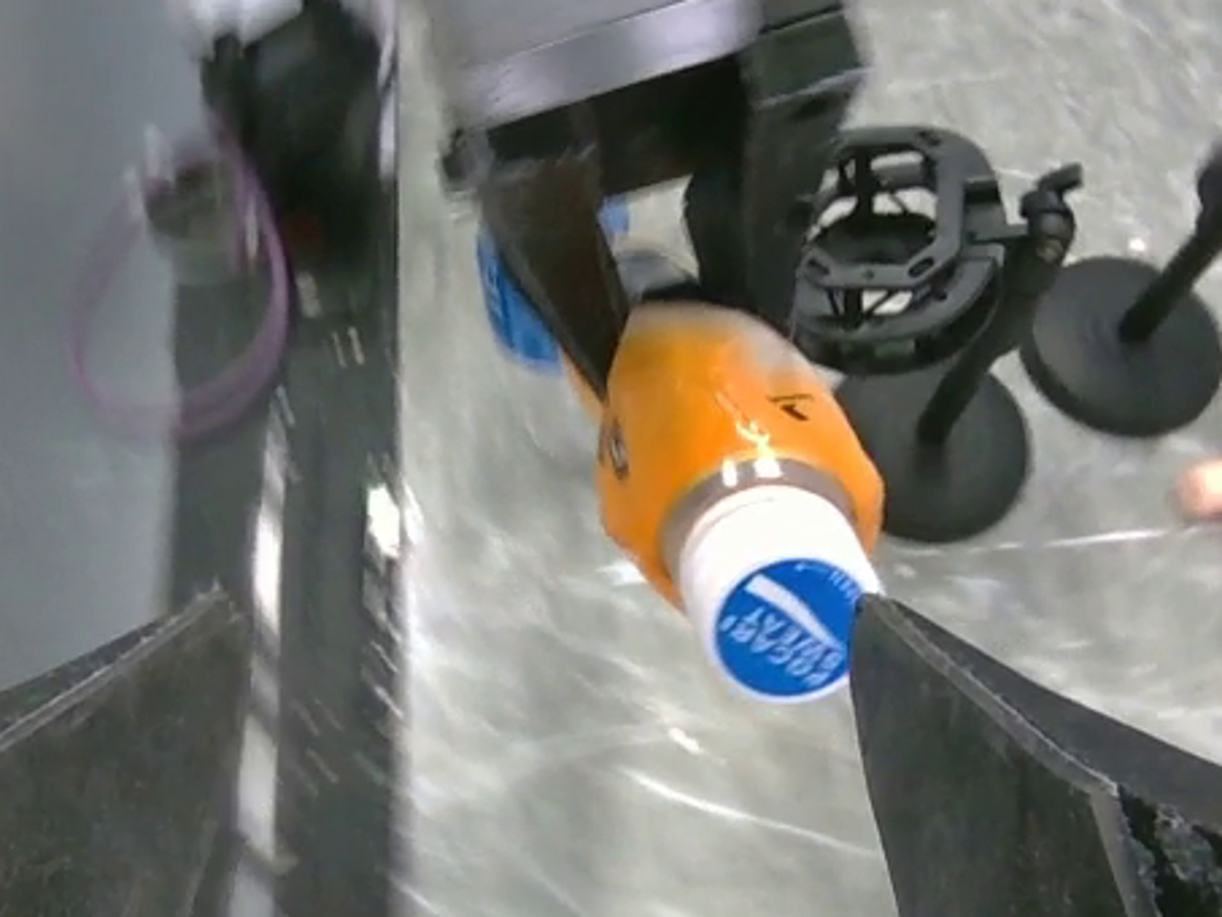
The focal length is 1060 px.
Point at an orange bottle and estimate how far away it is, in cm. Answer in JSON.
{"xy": [735, 478], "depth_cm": 17.7}
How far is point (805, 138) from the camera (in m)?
0.189
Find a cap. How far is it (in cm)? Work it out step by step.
Pixel: (775, 575)
Edges: (734, 493), (828, 694)
Apparent size = sqrt((828 - 734)^2 + (694 - 493)^2) = 222 px
Physical size ≈ 3.5 cm
Depth = focal length * physical size / apparent size = 1060 * 3.5 / 222 = 16.7 cm
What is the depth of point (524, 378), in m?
0.576
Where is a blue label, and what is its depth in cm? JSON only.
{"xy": [783, 627], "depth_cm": 15.8}
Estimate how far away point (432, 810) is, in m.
0.486
